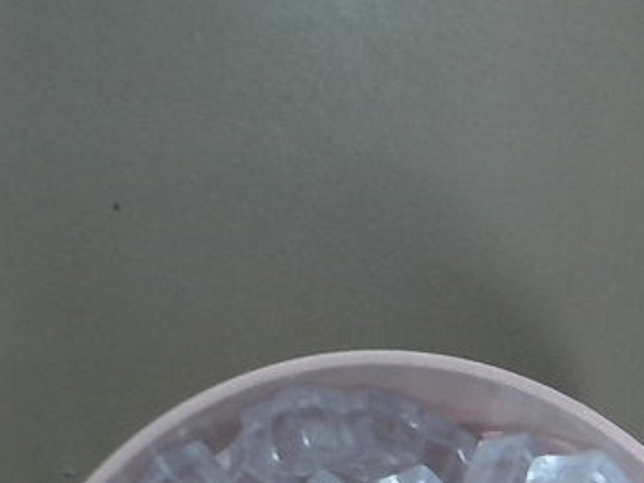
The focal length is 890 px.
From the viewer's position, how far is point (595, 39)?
34.2 centimetres

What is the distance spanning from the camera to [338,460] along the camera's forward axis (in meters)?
0.259

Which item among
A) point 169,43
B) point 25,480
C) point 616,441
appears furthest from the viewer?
point 169,43

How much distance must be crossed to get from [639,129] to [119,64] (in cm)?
19.2

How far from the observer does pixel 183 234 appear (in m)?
0.319

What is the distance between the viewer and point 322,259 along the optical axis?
32.3cm

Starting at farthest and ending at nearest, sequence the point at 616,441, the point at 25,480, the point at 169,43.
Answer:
the point at 169,43, the point at 25,480, the point at 616,441

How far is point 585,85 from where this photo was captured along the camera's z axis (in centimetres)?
34.0

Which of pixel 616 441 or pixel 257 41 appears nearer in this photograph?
pixel 616 441

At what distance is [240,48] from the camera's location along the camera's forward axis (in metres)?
0.328

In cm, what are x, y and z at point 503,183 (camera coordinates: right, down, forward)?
(6.6, -2.1, 33.3)

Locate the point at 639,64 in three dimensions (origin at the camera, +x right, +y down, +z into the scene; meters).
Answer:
(0.116, -0.065, 0.343)

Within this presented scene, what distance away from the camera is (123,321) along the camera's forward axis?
12.33 inches

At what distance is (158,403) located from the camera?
31.1 centimetres

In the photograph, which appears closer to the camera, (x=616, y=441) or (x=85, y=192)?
(x=616, y=441)

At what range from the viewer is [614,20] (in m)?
0.344

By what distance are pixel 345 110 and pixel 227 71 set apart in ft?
0.151

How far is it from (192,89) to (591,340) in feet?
0.561

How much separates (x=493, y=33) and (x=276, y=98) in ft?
0.275

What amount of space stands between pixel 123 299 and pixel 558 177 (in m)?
0.165

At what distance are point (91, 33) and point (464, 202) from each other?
151mm

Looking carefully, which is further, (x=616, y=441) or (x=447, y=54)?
(x=447, y=54)

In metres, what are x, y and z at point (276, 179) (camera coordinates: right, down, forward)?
(-0.017, -0.023, 0.325)
